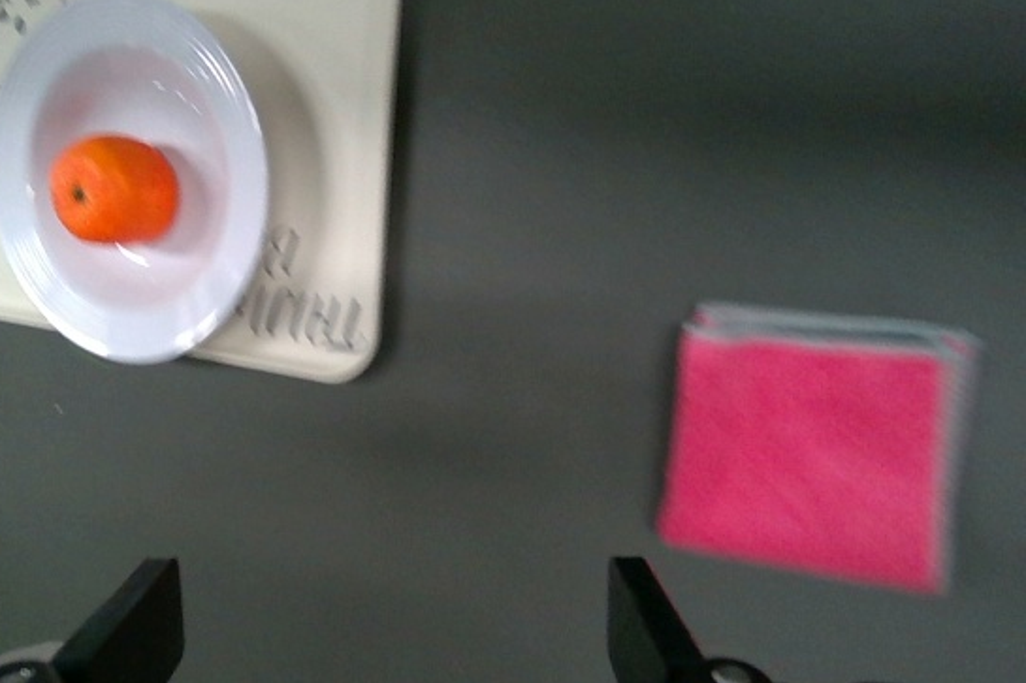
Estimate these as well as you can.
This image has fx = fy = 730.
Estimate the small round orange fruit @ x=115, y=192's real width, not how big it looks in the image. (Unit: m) 0.072 m wide.
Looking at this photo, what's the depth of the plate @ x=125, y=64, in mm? About 465 mm.
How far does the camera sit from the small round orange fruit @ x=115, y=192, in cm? Somewhere near 42.1 cm.
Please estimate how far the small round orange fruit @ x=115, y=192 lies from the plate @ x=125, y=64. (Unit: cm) Approximately 10.2 cm.
